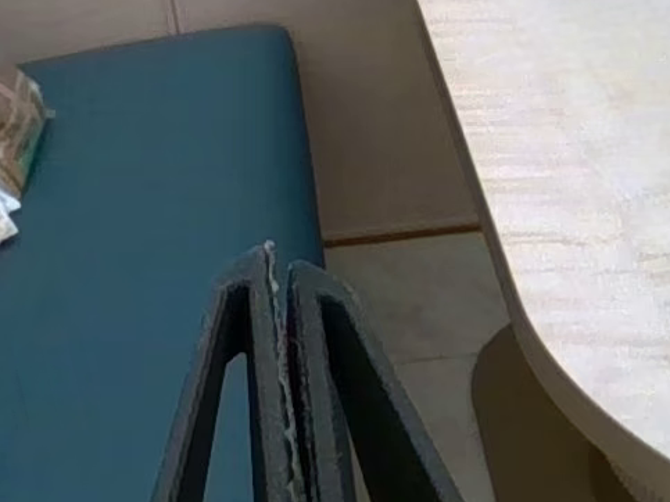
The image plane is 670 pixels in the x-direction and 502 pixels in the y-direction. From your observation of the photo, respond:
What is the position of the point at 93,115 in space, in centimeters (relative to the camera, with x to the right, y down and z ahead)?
(-35.9, -20.4, 132.3)

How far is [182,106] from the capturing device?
4.333 ft

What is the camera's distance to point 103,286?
0.99m

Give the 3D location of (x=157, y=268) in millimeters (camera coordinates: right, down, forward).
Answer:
(-201, 18, 1011)

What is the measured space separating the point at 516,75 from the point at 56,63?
1091mm

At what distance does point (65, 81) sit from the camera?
142.7 centimetres

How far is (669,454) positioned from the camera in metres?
0.34

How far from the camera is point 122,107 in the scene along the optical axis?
1.33 m

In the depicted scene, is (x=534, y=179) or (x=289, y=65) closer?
(x=534, y=179)

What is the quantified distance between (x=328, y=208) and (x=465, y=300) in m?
0.34

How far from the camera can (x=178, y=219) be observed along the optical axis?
108.6 centimetres

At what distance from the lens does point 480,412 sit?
1.40 metres

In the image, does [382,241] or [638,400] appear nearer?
[638,400]

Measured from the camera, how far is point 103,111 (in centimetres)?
132.8

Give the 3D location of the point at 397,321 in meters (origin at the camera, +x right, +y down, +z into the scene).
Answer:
(0.111, 0.126, 1.664)

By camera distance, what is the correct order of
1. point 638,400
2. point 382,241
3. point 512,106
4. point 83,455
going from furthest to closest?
point 382,241, point 83,455, point 512,106, point 638,400

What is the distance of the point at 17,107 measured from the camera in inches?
46.69

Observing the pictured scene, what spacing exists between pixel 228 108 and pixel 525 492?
680 millimetres

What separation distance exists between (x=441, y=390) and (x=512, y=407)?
0.15m

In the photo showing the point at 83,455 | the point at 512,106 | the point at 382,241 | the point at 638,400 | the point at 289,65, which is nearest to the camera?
the point at 638,400

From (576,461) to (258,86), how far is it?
70.4 centimetres

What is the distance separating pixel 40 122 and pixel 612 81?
88.6cm
